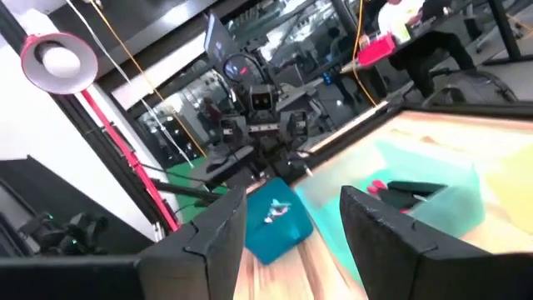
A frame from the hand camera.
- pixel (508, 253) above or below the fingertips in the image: below
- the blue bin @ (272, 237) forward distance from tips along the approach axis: 283 mm
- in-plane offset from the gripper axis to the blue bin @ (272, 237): 6 mm to the left; 245 mm down
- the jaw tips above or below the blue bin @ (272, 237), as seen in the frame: above
